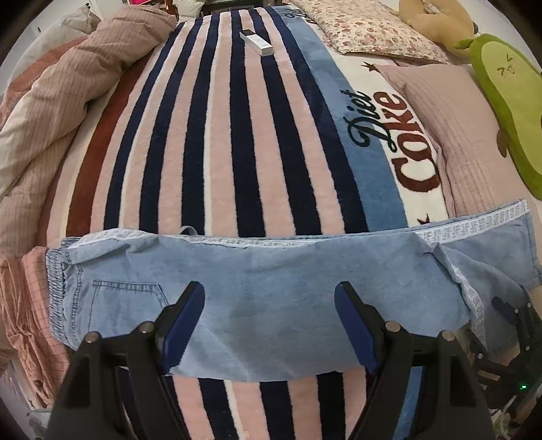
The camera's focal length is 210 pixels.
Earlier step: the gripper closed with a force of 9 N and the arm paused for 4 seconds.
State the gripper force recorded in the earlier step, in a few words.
9 N

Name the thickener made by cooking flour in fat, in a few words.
A roux

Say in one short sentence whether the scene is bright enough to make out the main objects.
Yes, the scene is bright enough to make out the main objects clearly.

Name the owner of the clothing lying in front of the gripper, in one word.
Unknown

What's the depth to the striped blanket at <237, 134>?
Roughly 29.2 centimetres from the viewpoint.

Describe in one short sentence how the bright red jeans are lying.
The jeans are blue, not red, and they are lying sideways across the bedding.

